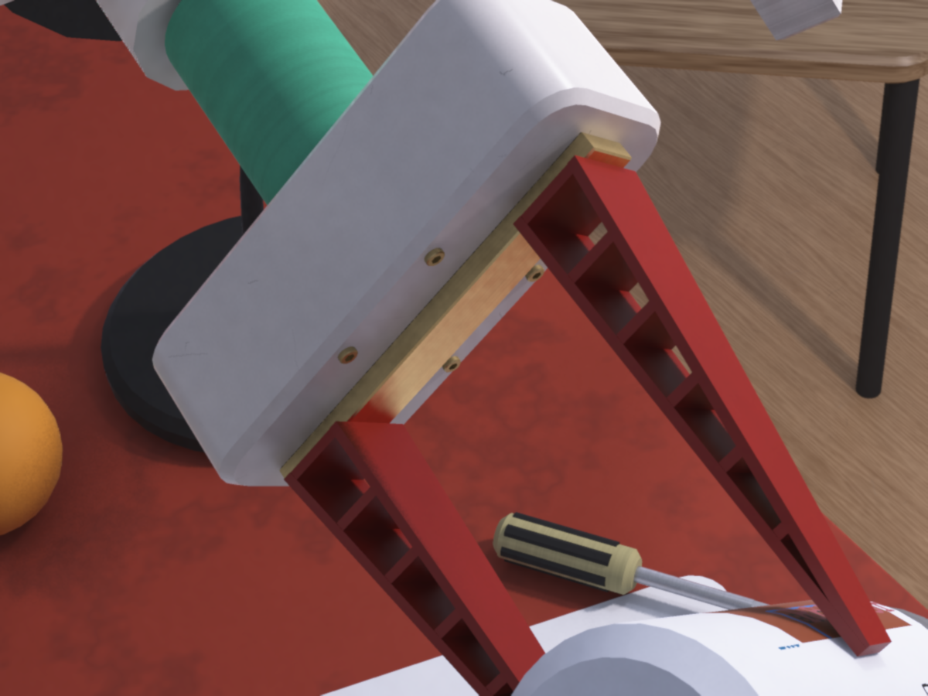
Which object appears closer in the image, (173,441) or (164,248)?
(173,441)

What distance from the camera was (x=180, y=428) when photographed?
82.1 centimetres

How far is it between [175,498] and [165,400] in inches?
1.86

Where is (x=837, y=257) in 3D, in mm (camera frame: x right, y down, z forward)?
(443, -108, 2181)

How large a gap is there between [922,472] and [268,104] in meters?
1.583

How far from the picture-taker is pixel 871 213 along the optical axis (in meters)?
2.231

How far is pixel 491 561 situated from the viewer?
77.4 cm

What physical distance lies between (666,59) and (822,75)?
0.147 metres

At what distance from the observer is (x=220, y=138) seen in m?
0.990

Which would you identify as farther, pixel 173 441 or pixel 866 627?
pixel 173 441

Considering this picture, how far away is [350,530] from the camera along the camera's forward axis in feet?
1.486

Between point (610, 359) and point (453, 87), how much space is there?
17.46 inches

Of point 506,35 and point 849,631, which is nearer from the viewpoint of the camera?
point 849,631

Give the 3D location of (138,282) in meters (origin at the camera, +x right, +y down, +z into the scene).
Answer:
(-0.157, -0.032, 0.887)

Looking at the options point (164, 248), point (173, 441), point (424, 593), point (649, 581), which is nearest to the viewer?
point (424, 593)

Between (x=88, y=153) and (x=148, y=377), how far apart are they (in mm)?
199

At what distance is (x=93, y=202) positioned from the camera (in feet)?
3.152

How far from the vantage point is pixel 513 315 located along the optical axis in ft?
2.878

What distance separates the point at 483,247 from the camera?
1.427ft

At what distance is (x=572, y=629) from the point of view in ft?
2.447

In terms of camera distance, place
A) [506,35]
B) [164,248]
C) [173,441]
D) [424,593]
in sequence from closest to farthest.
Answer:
1. [506,35]
2. [424,593]
3. [173,441]
4. [164,248]

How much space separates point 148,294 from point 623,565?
0.281 meters

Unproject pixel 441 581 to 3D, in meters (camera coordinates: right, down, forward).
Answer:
(-0.005, 0.055, 0.434)
